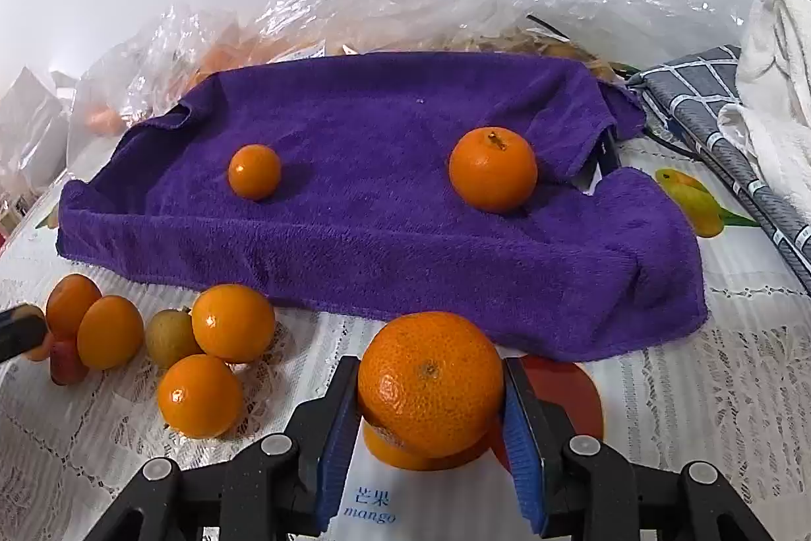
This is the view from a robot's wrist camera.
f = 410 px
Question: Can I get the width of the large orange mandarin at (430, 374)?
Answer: 3.8 cm.

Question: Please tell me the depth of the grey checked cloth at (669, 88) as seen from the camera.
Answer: 23.1 cm.

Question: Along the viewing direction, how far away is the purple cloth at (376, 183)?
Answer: 22.1 cm.

